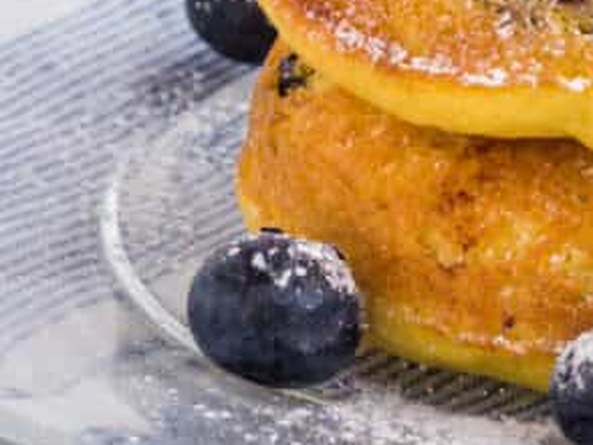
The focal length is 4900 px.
est. distance pixel [25, 111] to the scattered blueberry @ [277, 311] - 6.0 cm
measured depth of pixel [206, 117] - 51.6 cm
pixel [206, 117] distance from pixel [188, 9] - 1.6 cm
the scattered blueberry @ [277, 311]/pixel [188, 9] closer to camera - The scattered blueberry @ [277, 311]
pixel [25, 111] depth from viewpoint - 50.9 cm
